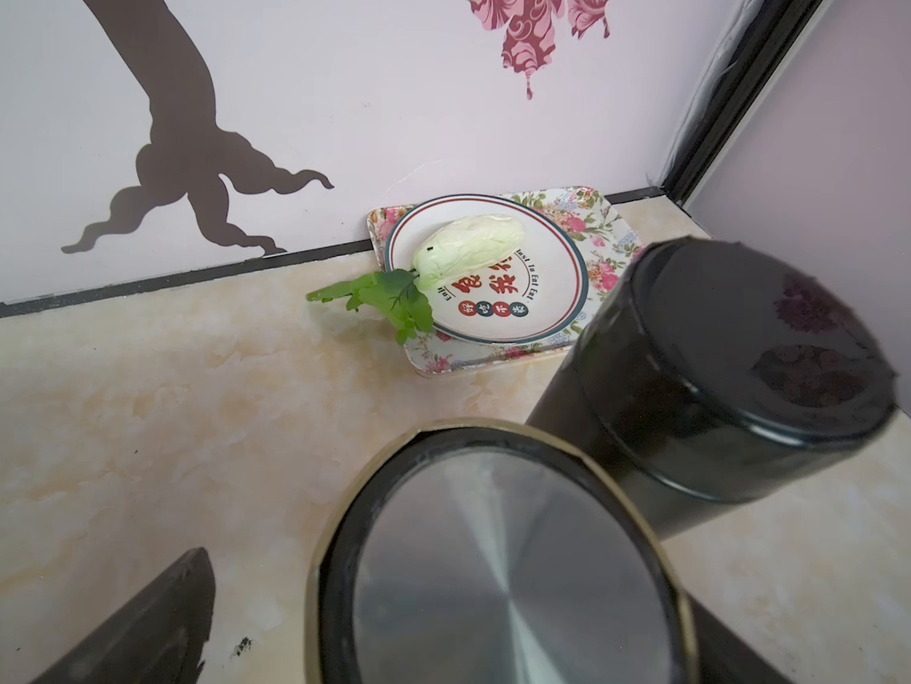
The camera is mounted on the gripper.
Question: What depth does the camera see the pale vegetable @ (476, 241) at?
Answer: That's 37.2 cm.

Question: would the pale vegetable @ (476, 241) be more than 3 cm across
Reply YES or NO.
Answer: YES

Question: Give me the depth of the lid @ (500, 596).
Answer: About 6.7 cm.

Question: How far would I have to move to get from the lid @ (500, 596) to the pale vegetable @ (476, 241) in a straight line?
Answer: Best guess: 33.5 cm.

